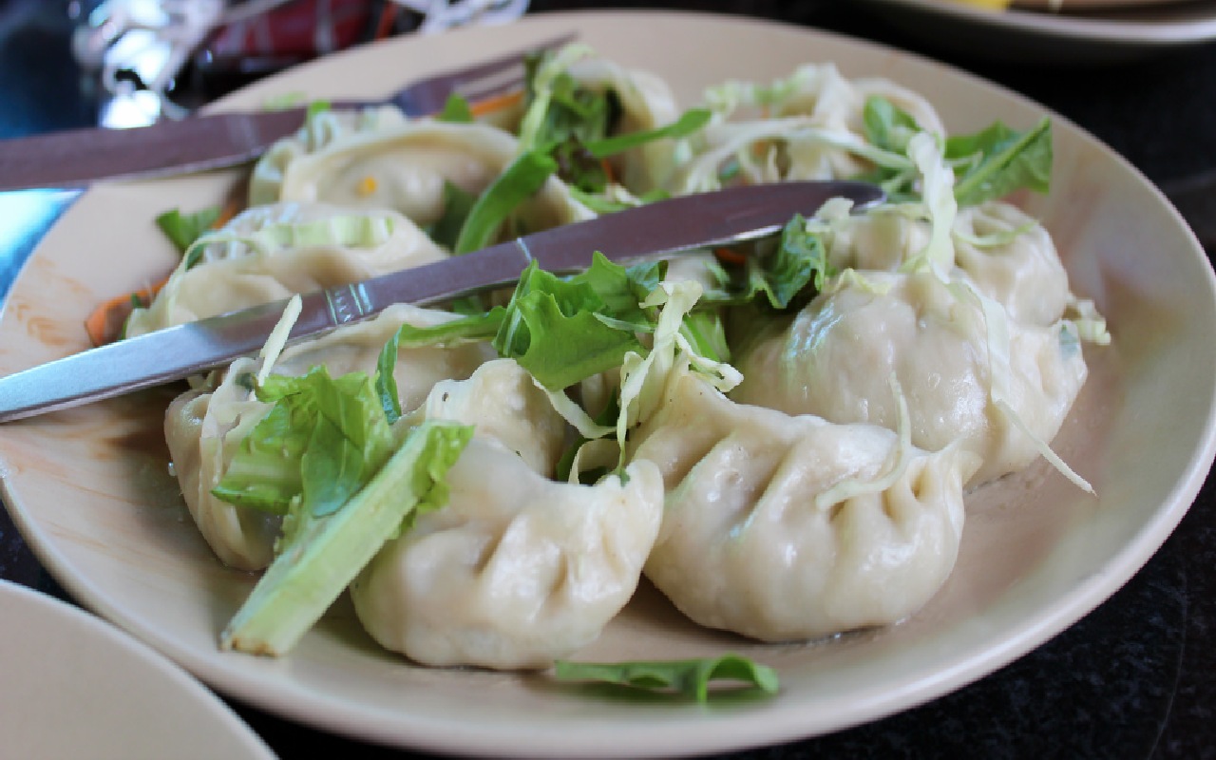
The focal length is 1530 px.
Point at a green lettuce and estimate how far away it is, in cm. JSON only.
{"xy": [344, 541], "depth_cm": 25.4}
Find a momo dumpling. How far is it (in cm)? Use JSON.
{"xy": [921, 363], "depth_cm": 29.3}
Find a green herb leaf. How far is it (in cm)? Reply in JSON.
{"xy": [675, 674], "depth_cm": 24.7}
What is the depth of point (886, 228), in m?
0.325
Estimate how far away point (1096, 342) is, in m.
0.329
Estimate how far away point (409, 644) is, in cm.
25.7
